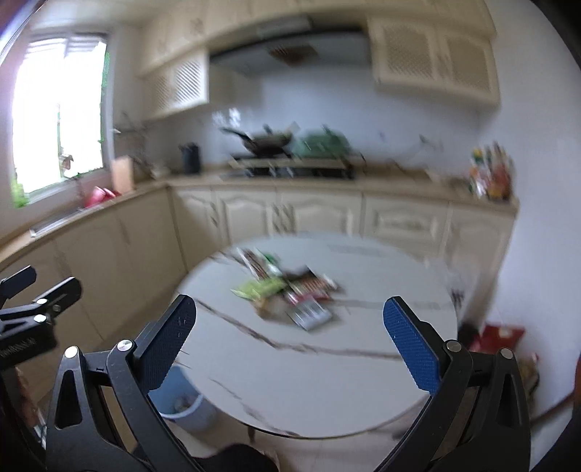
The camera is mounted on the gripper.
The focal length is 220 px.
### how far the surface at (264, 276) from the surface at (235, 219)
81.7 cm.

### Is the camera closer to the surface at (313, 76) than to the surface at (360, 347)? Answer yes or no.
No.

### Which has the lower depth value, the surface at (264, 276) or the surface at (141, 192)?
The surface at (264, 276).

